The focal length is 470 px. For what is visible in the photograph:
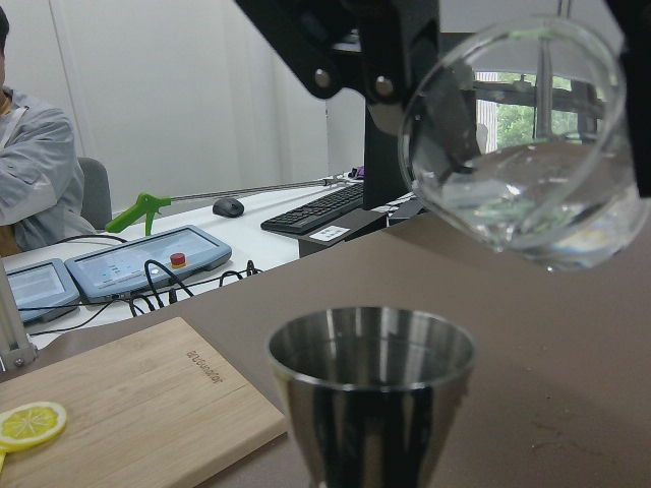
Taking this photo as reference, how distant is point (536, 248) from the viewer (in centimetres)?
13.3

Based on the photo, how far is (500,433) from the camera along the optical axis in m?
0.423

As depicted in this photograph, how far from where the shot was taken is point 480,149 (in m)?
0.125

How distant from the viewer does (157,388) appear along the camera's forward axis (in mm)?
472

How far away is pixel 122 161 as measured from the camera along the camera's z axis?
2.475m

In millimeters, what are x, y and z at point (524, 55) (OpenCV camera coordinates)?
(50, -48, 119)

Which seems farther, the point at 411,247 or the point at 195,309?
the point at 411,247

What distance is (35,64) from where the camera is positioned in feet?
6.951

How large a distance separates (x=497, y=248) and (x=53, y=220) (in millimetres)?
1280

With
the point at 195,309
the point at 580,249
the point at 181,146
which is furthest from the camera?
the point at 181,146

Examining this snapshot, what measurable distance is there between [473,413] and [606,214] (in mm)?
366

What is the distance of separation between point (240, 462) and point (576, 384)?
1.110 feet

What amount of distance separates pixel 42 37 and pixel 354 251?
6.816 ft

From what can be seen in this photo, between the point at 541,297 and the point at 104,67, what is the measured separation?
2345mm

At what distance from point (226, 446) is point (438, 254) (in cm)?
49.9

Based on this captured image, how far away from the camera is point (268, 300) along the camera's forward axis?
0.663m

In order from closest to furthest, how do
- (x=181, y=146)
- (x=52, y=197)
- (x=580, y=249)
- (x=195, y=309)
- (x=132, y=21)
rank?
(x=580, y=249), (x=195, y=309), (x=52, y=197), (x=132, y=21), (x=181, y=146)

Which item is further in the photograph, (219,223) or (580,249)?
(219,223)

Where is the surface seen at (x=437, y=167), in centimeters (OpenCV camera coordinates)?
(3.1, -2.2, 13.3)

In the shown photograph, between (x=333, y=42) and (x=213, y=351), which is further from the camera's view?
(x=213, y=351)

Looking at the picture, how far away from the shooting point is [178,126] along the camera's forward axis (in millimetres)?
2608

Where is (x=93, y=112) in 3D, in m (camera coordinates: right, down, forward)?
(-1.146, -0.662, 2.324)

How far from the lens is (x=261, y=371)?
0.518 meters
